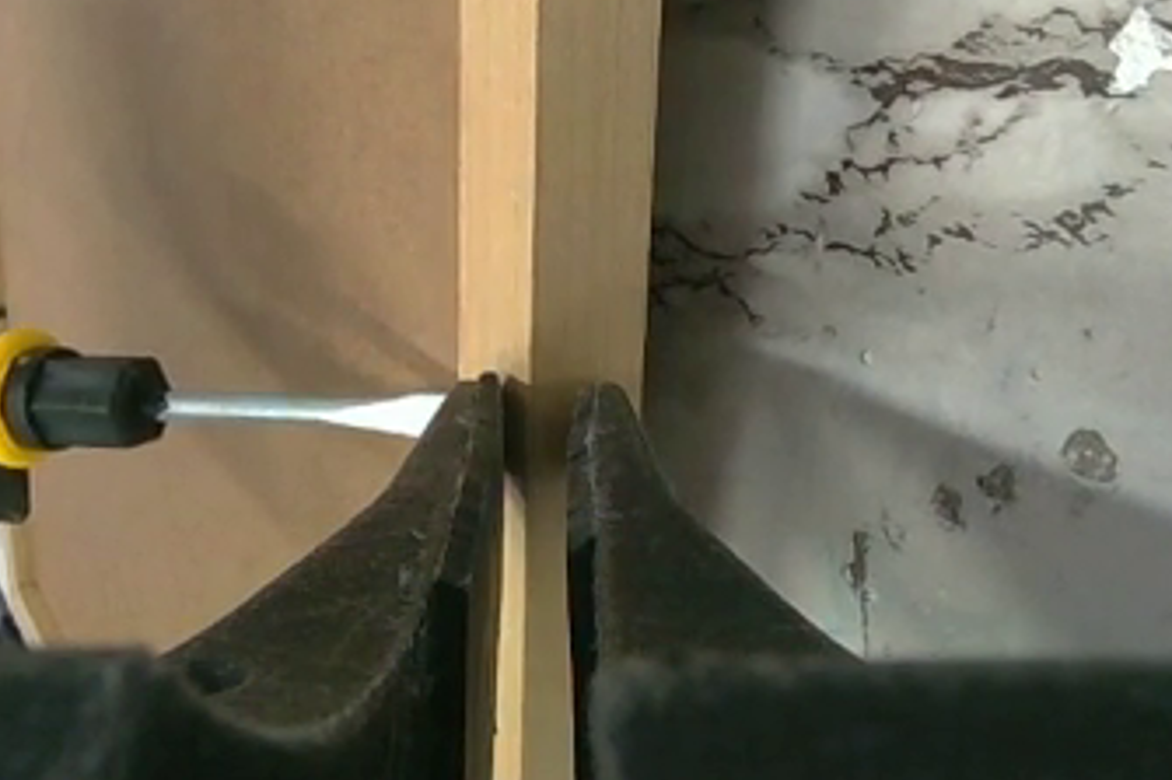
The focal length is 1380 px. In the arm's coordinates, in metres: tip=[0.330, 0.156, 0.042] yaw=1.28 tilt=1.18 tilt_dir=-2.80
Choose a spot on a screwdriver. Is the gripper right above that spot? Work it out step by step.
Screwdriver: at (15, 396)
Where the gripper would land: (552, 413)
Gap right in the image ≈ -0.070 m
Gap up in the image ≈ -0.002 m
Image right, in the arm's axes = (cos(yaw), sin(yaw)) = (cos(1.28), sin(1.28)) = (0.287, 0.958)
Image up, in the arm's axes = (-sin(yaw), cos(yaw)) = (-0.958, 0.287)
Move = gap right · image right + gap up · image up = -0.070 · (0.287, 0.958) + (-0.002) · (-0.958, 0.287) = (-0.018, -0.068) m
New position = tip + move = (0.330, 0.156) + (-0.018, -0.068) = (0.312, 0.088) m
Length of the move = √((-0.018)² + (-0.068)²) = 0.070 m
Lined up (within 0.02 m)? 0.070 ≥ 0.02, so no
